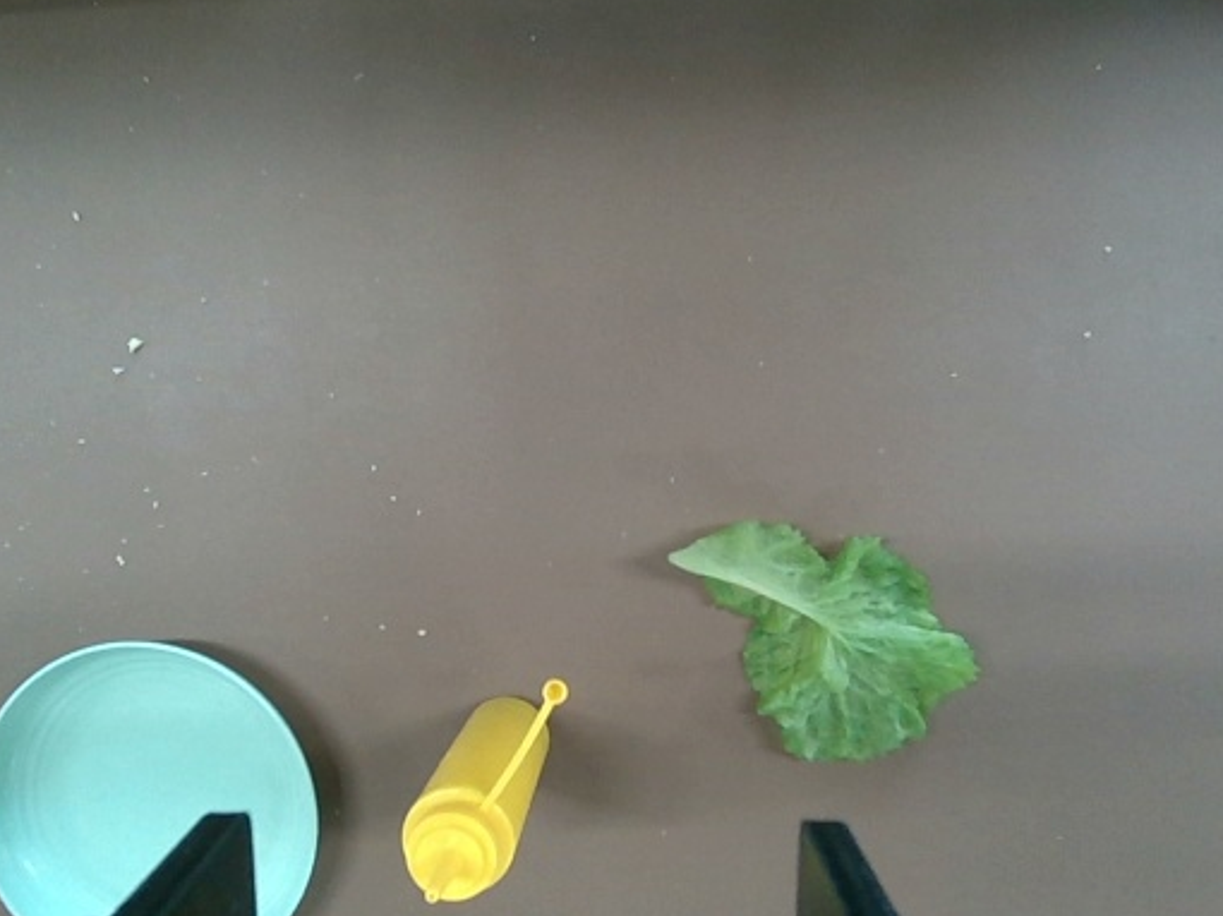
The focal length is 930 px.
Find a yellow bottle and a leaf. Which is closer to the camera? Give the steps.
Yellow bottle: pixel (464, 823), depth ~ 37.5 cm
Leaf: pixel (854, 660), depth ~ 49.1 cm
Comparison: 37.5 < 49.1
Closer: yellow bottle
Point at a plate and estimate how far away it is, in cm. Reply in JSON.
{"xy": [128, 739], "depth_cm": 53.1}
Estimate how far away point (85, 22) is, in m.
0.505
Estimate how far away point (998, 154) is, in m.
0.485
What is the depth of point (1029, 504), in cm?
49.8
